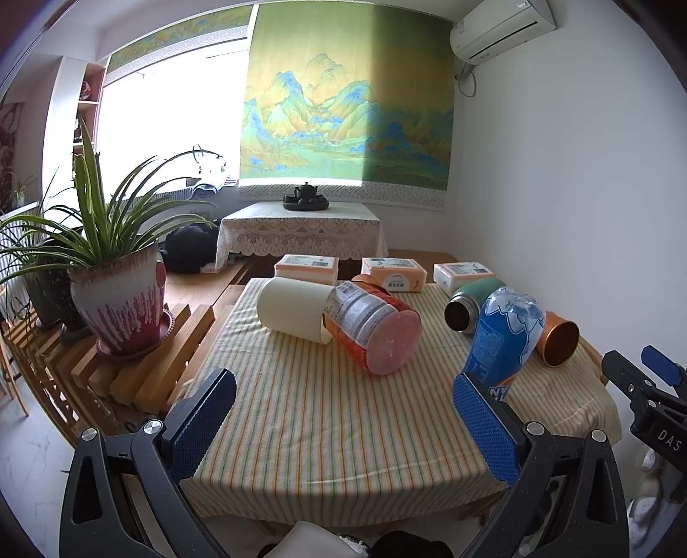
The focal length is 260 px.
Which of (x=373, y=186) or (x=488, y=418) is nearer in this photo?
(x=488, y=418)

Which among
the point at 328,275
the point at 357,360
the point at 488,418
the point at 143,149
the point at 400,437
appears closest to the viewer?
the point at 488,418

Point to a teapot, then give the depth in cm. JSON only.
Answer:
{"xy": [306, 192], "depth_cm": 128.6}

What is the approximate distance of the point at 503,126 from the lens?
1083 mm

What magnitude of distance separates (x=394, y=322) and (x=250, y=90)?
1878 mm

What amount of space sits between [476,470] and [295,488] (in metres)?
0.156

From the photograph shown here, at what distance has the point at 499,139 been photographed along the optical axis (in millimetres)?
1144

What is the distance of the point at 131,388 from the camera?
24.1 centimetres

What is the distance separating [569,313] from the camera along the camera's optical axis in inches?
31.24

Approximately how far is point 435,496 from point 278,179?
181.1cm

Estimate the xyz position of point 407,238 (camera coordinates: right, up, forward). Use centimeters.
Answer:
(45.0, 39.7, 187.0)

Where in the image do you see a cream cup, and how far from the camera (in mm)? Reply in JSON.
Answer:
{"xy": [294, 309], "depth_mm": 315}

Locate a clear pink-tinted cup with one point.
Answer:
[374, 331]

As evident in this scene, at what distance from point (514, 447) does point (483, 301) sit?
0.325 m

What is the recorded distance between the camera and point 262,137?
4.866ft

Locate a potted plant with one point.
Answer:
[116, 296]

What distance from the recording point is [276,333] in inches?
13.80

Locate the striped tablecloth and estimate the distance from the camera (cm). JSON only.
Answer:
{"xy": [326, 429], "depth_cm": 22.0}

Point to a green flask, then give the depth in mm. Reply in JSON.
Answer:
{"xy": [470, 298], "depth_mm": 344}

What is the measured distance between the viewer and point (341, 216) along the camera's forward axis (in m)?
1.133

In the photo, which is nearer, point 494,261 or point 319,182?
point 494,261

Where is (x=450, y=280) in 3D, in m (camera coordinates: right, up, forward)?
(0.199, 0.023, 0.475)

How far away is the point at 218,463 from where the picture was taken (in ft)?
0.554
